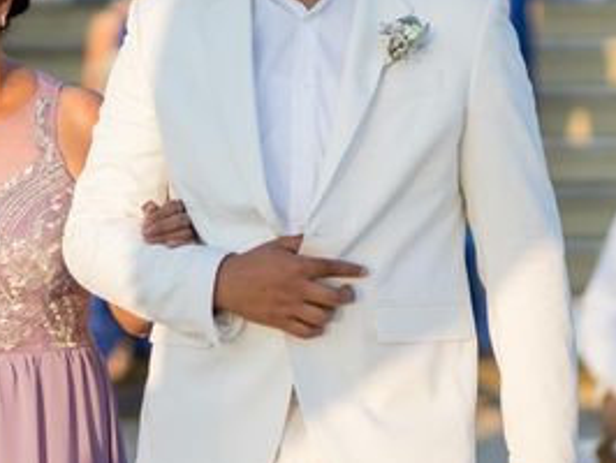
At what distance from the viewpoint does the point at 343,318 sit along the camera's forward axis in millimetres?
4441

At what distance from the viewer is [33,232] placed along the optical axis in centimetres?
519

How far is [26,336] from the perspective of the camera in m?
5.20

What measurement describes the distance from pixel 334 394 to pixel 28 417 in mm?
928

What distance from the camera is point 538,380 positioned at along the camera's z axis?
4.42m

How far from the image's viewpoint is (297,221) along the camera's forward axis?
445 centimetres

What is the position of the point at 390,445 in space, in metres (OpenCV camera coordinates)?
(0.13, 0.34, 4.42)

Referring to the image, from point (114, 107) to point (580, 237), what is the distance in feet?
30.3

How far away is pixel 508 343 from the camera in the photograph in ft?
14.6

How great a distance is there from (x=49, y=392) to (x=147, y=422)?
1.98ft

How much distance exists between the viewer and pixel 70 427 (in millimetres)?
5216

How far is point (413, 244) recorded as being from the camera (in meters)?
4.45

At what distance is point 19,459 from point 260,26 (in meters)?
1.07

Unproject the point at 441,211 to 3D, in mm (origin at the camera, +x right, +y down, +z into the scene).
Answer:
(212, -31, 4478)

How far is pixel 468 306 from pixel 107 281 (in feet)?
1.98

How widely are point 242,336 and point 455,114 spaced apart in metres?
0.49

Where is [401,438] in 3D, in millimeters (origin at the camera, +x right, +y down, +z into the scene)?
(147, 326, 4433)

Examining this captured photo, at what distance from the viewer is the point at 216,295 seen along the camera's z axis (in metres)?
4.35
